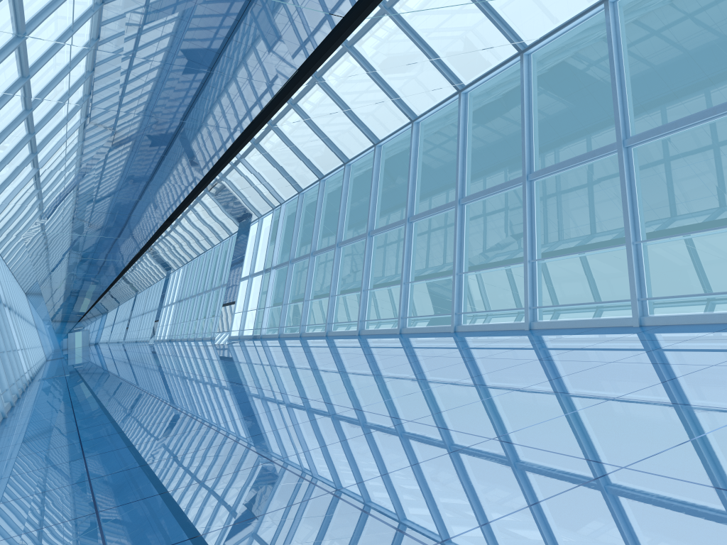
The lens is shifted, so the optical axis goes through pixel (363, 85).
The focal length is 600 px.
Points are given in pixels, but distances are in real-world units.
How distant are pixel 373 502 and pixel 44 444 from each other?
15.8 feet

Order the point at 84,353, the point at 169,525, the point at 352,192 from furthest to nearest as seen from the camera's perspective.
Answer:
the point at 84,353 > the point at 352,192 > the point at 169,525

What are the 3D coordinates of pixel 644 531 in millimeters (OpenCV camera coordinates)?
(946, 1499, 2020)

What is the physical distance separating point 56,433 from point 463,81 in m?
8.22

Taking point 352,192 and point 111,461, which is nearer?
point 111,461

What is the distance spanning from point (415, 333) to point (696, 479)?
9627mm

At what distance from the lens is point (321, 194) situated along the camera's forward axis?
1897cm

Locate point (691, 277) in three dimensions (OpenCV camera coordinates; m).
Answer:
(26.63, 15.66, 48.86)

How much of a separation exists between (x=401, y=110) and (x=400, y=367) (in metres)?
5.82

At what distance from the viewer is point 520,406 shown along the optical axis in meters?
4.12

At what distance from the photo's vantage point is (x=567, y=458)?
2.89 meters

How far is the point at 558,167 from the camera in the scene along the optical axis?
30.2ft

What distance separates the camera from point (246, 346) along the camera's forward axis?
55.4ft

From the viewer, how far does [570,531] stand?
83.2 inches

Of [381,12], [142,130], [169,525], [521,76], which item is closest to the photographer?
[169,525]

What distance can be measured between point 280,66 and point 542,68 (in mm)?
48467

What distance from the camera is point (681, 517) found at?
207cm

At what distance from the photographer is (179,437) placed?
16.7 ft

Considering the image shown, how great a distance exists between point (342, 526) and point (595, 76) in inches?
2180

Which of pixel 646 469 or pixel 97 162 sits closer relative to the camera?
pixel 646 469

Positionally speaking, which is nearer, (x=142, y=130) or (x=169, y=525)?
(x=169, y=525)

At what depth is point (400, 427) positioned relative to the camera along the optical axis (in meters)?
4.09

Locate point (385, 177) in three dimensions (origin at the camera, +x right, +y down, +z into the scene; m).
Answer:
(1.51, 6.26, 40.68)
